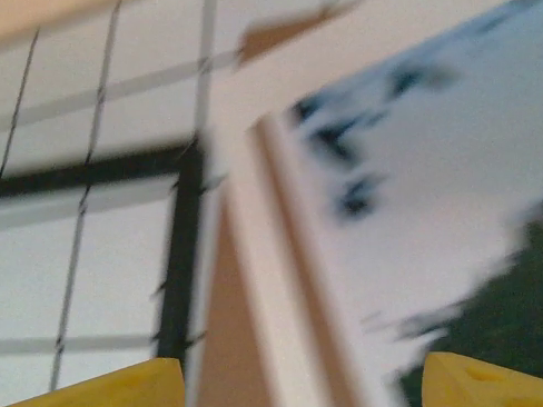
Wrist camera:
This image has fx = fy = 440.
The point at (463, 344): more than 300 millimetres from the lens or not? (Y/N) N.
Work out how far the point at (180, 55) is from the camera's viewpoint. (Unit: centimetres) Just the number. 35.1
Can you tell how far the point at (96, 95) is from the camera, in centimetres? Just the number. 37.6
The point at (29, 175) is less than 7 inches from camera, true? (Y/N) N.
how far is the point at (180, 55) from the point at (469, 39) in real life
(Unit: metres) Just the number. 0.211
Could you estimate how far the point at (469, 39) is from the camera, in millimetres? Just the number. 255
